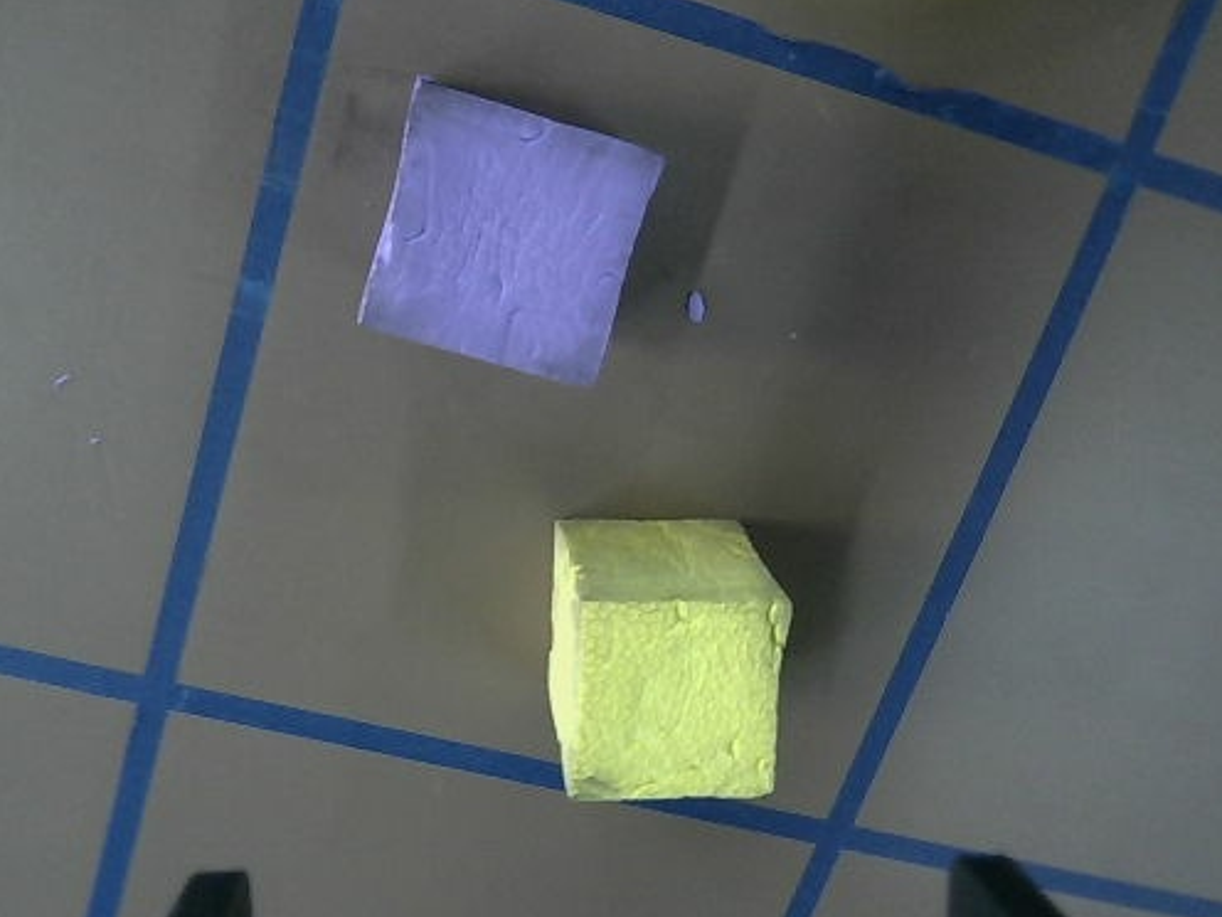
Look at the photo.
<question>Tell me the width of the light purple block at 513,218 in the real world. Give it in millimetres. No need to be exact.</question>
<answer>Approximately 56 millimetres.</answer>
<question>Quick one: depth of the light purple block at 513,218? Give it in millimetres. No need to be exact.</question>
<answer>Approximately 266 millimetres.</answer>
